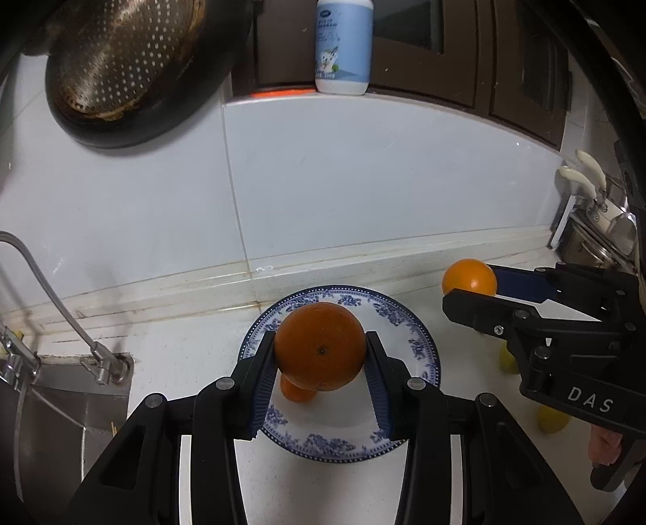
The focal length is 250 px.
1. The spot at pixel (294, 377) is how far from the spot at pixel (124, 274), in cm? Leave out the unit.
29.7
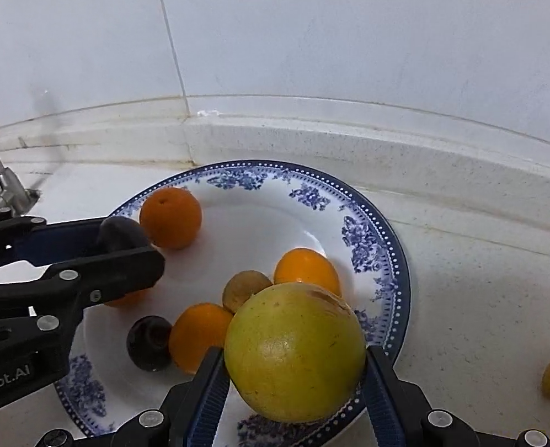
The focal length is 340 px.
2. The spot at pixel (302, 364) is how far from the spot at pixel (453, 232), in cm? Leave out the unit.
16.1
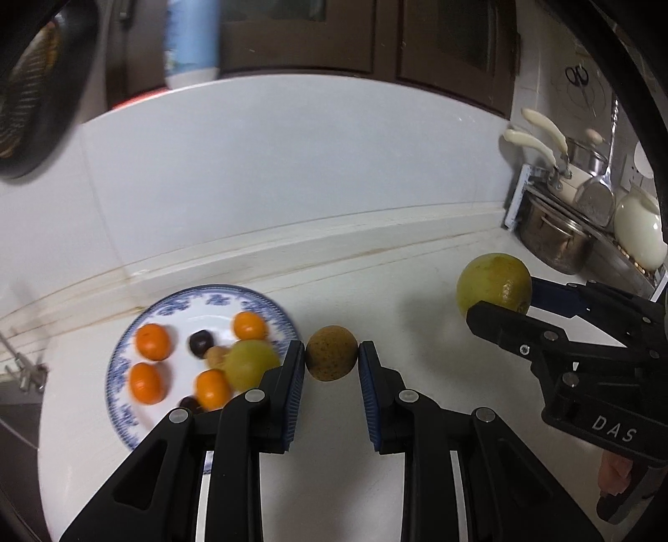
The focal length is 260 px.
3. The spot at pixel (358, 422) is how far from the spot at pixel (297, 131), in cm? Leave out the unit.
28.9
